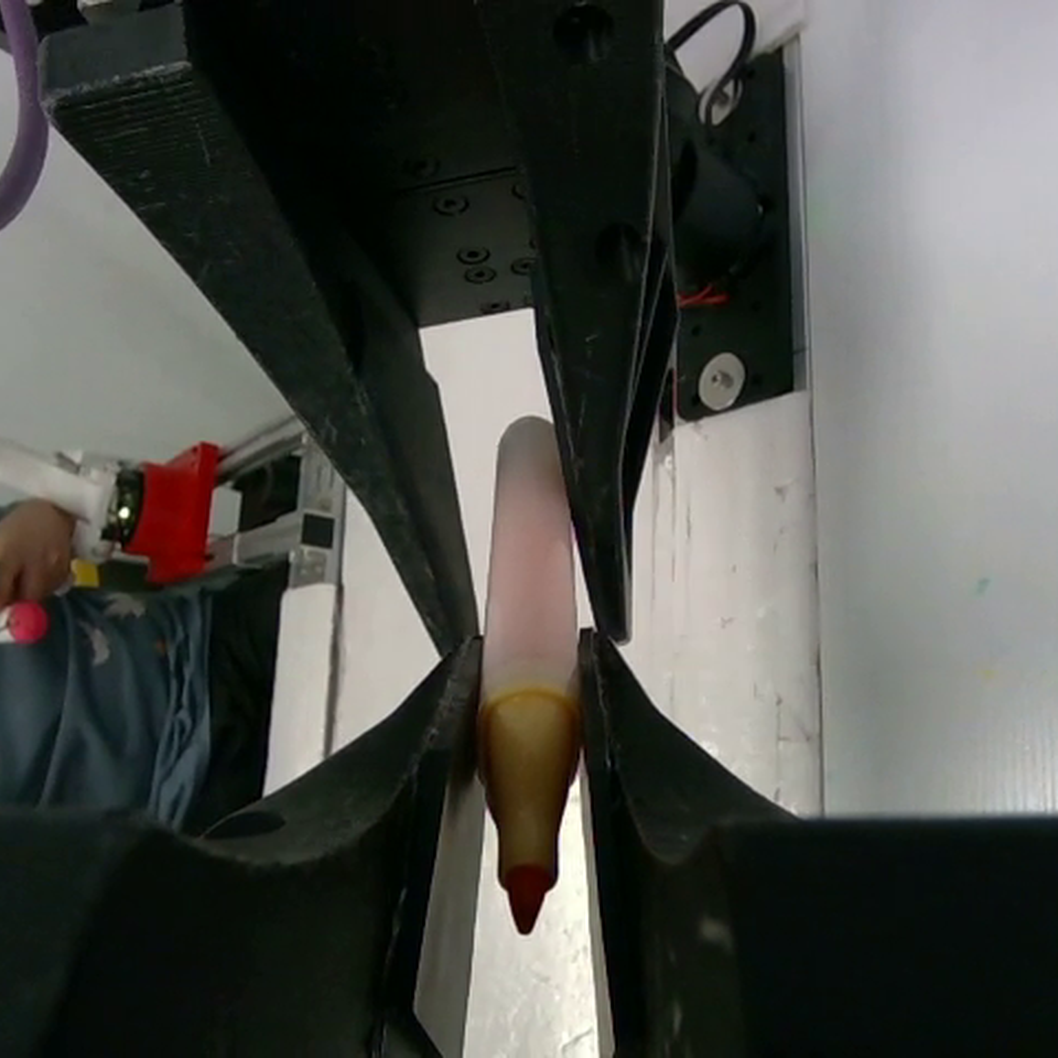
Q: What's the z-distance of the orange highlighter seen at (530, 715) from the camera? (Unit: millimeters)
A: About 114 mm.
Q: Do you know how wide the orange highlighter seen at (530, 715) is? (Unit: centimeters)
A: About 1.3 cm.
